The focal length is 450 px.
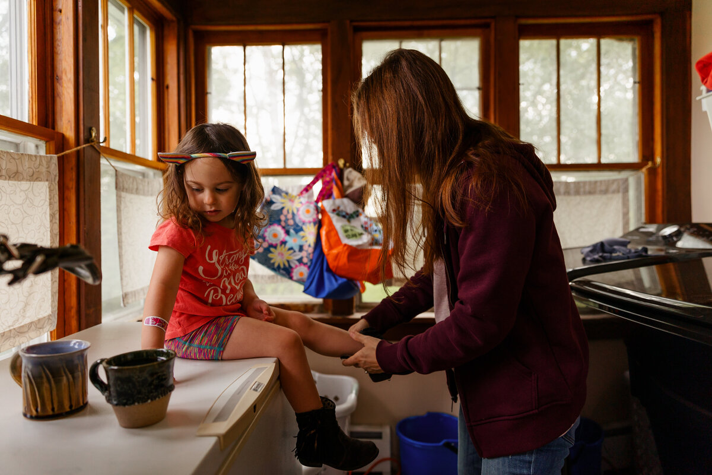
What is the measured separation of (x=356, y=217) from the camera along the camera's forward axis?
7.02 ft

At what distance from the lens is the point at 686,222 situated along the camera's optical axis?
2.02 meters

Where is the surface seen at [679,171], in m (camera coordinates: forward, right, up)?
(2.31, 1.66, 0.34)

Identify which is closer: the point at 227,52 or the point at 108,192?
the point at 108,192

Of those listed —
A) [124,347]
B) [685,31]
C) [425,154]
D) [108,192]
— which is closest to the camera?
[425,154]

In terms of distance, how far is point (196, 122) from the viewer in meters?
2.39

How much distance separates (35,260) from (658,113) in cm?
275

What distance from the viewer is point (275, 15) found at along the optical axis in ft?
7.57

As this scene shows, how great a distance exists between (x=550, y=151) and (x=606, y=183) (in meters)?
0.34

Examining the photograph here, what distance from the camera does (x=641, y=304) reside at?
3.51 feet

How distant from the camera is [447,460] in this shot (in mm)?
1909

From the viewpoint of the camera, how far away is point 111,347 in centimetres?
114

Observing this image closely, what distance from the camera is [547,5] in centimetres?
227

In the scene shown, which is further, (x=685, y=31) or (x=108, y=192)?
(x=685, y=31)

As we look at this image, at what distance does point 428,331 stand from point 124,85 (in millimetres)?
1751

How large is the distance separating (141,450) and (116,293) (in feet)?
4.67

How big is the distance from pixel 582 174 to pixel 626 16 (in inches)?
32.1

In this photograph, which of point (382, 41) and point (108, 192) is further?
point (382, 41)

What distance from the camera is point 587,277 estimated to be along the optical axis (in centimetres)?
144

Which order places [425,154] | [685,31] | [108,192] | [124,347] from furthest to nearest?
1. [685,31]
2. [108,192]
3. [124,347]
4. [425,154]

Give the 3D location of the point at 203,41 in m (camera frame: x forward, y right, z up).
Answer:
(2.40, -0.82, 1.05)

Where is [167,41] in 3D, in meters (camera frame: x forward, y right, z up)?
(2.30, -0.96, 1.00)

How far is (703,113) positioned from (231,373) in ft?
8.23
